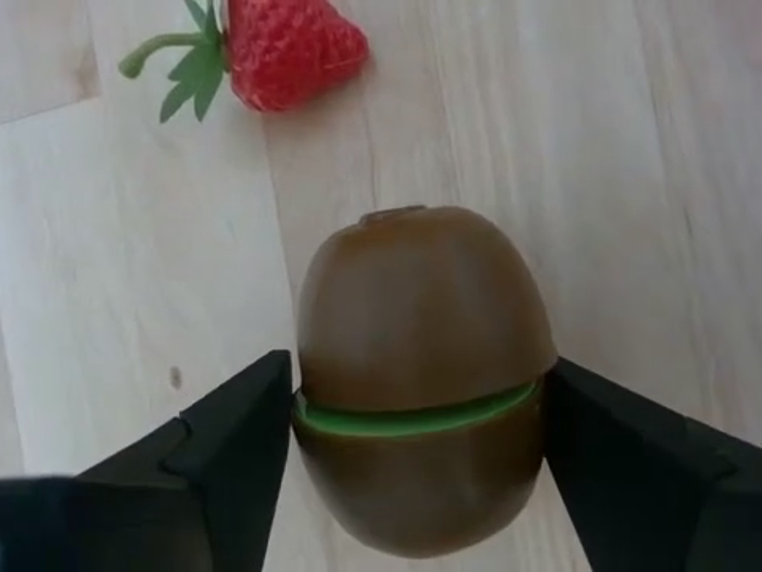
the brown kiwi at <418, 374> vertical offset from gripper line, tool frame: up 1.4 cm
depth to the brown kiwi at <418, 374>: 8.4 cm
